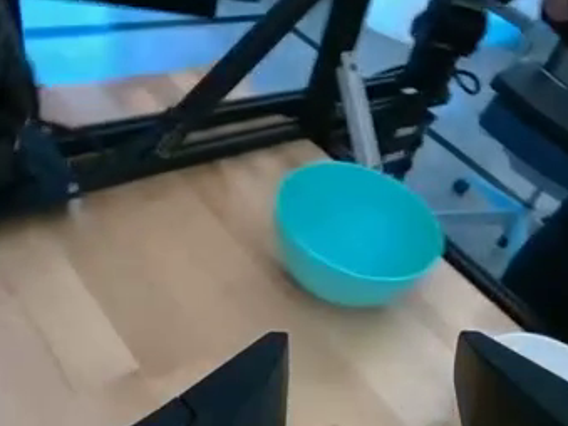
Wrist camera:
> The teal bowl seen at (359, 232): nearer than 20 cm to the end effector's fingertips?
no
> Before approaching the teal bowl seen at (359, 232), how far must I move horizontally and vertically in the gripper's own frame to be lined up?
2.2 cm to the right, 9.9 cm down
